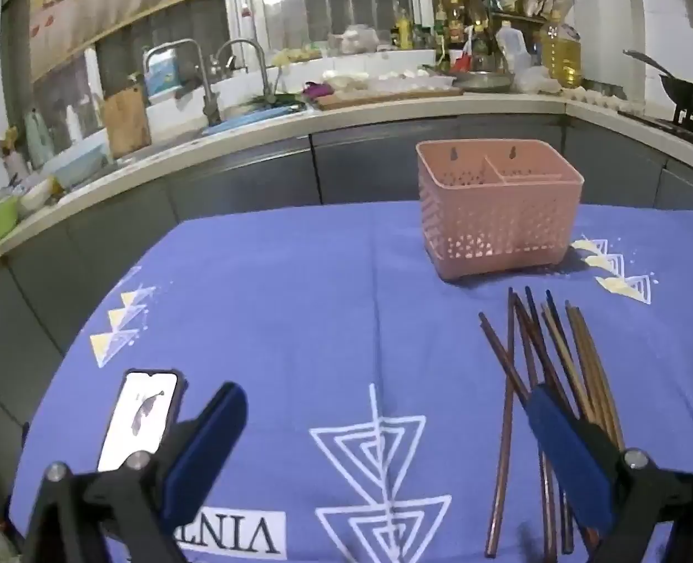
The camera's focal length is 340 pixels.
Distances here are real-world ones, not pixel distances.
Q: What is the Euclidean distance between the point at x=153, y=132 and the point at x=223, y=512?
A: 134.6cm
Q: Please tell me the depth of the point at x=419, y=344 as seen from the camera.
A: 28.4cm
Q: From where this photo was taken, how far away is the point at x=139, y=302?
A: 40.1cm
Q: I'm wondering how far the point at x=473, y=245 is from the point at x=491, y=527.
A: 25.0cm
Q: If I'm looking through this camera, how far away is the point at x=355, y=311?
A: 32.6cm
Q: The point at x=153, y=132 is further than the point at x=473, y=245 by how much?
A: 77.4cm
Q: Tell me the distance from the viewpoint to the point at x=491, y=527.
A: 15.8cm
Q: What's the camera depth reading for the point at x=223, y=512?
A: 18.9cm
